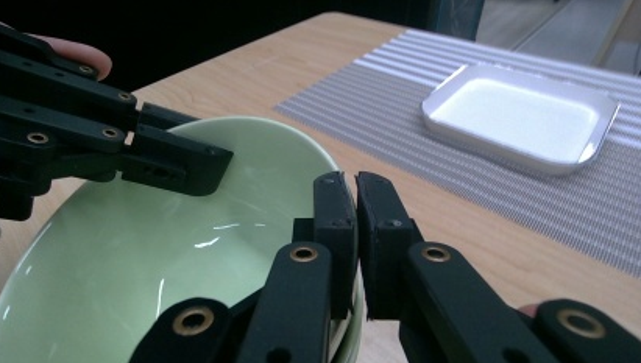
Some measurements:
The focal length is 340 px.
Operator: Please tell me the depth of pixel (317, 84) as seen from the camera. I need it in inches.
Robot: The camera is 16.5 in from pixel (317, 84).
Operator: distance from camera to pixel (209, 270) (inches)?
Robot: It's roughly 6.4 in from the lens.
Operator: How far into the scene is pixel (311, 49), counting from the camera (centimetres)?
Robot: Roughly 50.2 cm.
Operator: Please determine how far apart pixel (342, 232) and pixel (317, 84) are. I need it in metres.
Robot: Roughly 0.368 m in a straight line.
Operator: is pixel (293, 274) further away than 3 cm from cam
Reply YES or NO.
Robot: YES
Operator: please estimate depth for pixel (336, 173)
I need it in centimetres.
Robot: Somewhere near 10.6 cm.
